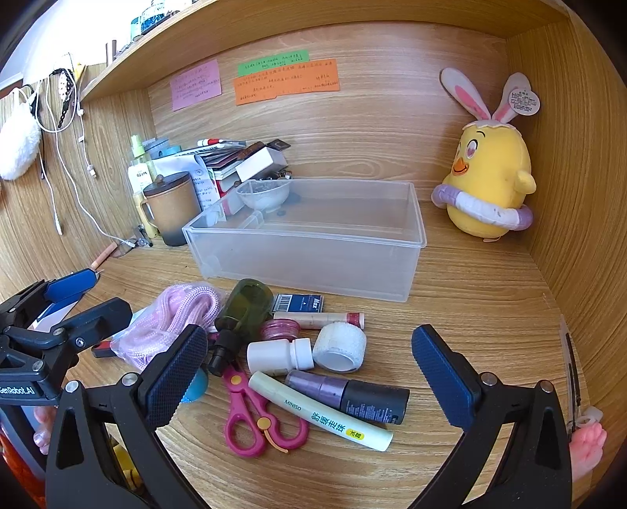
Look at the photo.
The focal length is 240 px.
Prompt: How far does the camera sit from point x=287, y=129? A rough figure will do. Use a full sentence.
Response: The range from the camera to point x=287, y=129 is 42 centimeters.

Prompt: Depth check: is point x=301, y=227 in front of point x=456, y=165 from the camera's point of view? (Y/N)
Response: N.

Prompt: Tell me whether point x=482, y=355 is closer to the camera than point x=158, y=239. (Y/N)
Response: Y.

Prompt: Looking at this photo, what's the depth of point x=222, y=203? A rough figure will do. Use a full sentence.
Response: Point x=222, y=203 sits 31 centimeters from the camera.

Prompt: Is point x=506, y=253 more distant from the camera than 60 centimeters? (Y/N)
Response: N.

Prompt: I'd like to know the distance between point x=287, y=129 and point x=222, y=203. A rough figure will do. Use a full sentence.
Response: In the real scene, point x=287, y=129 and point x=222, y=203 are separated by 21 centimeters, point to point.

